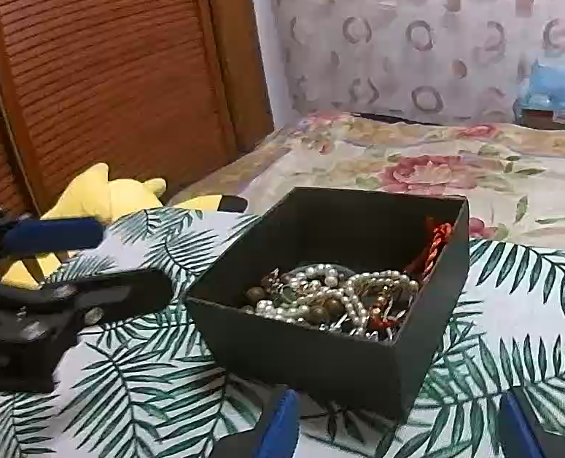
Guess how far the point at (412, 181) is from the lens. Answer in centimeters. 109.0 cm
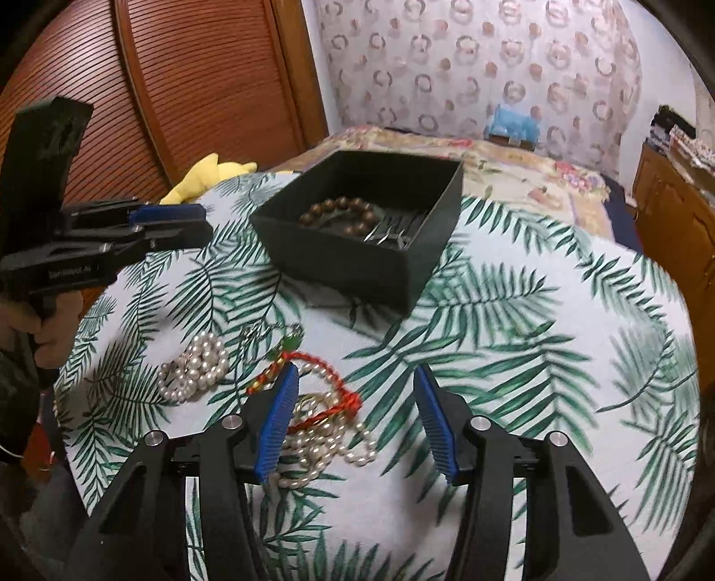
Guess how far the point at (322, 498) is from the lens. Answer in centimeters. 11.5 cm
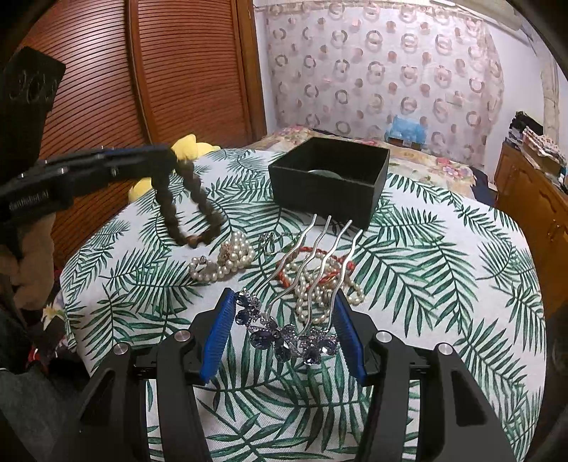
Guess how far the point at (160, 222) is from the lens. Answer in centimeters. 29.8 cm
